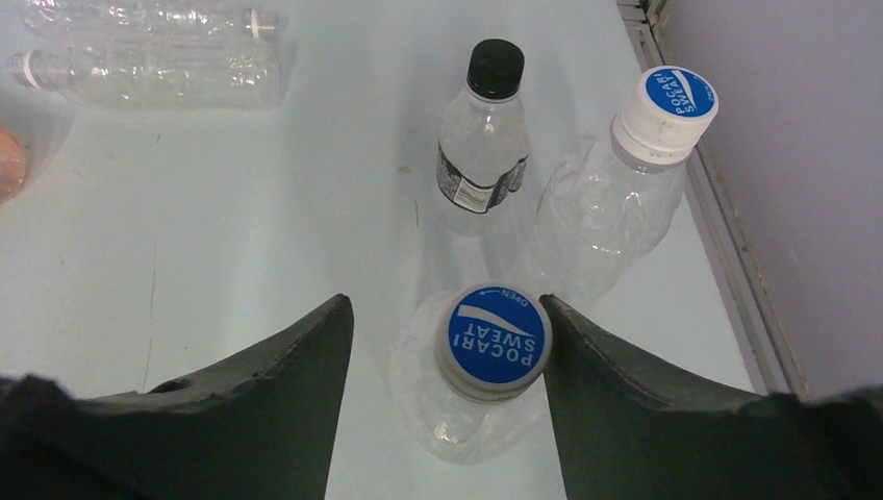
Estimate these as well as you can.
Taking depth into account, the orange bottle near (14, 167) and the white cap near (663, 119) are 45.4 cm apart.
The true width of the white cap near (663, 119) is 2.8 cm.
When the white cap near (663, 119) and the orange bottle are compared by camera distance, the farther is the orange bottle.
